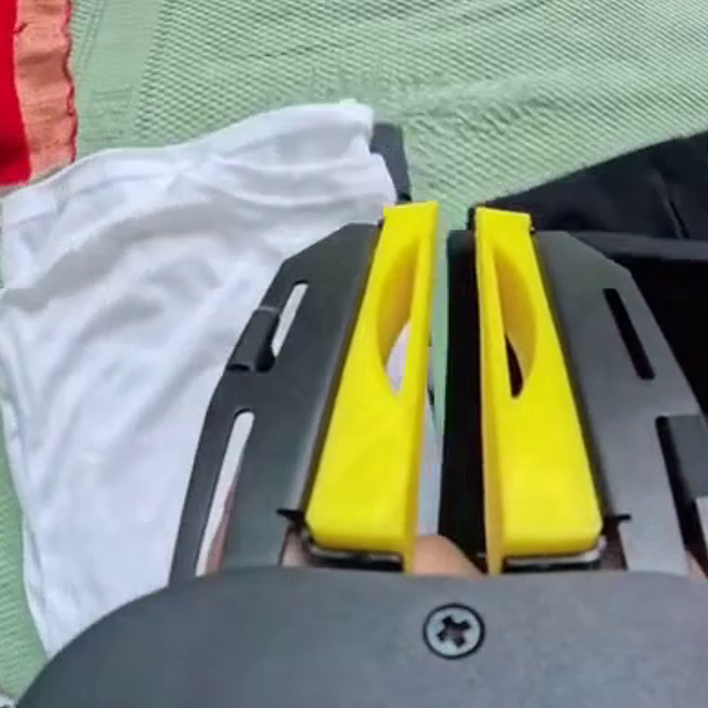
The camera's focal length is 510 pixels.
Input: Pixel (307, 666) — depth?
Output: approx. 2.2 in
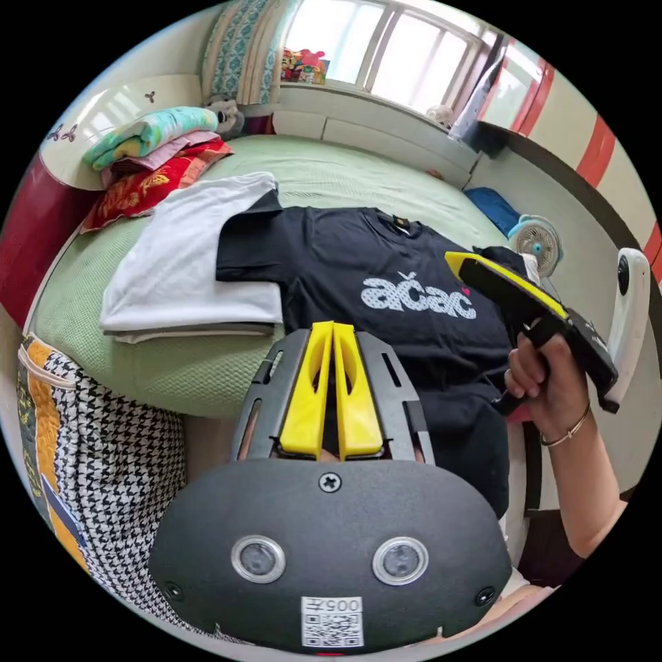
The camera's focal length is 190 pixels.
Input: Pixel (285, 285) — depth?
Output: approx. 11.3 in
